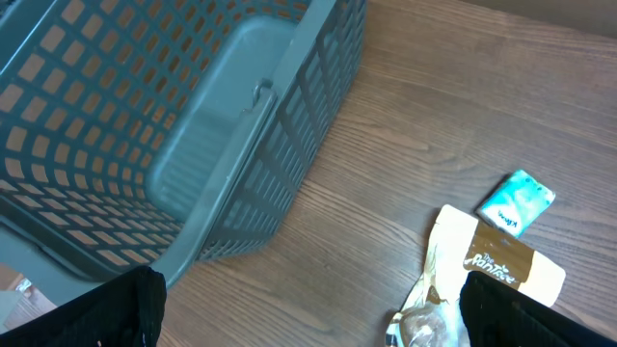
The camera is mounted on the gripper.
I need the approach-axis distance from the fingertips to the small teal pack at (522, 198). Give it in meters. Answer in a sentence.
In the pointing direction, the distance still to close between the jaws and the small teal pack at (522, 198) is 0.256 m.
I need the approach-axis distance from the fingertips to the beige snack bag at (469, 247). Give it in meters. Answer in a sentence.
In the pointing direction, the distance still to close between the jaws and the beige snack bag at (469, 247) is 0.215 m.
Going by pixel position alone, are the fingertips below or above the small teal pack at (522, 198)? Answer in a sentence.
In the picture, the fingertips are below the small teal pack at (522, 198).
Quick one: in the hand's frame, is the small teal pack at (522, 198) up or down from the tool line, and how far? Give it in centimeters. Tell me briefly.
The gripper should go 12.0 cm down.
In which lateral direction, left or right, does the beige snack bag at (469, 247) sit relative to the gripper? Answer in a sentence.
Horizontally, the beige snack bag at (469, 247) is offset from the gripper to the right.
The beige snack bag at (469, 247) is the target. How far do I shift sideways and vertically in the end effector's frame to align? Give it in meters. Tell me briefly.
Move 0.185 m to the right and 0.161 m down.
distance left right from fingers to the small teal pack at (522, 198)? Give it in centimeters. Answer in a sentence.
For the fingers to line up with the small teal pack at (522, 198), the hand should shift 25.8 cm to the right.
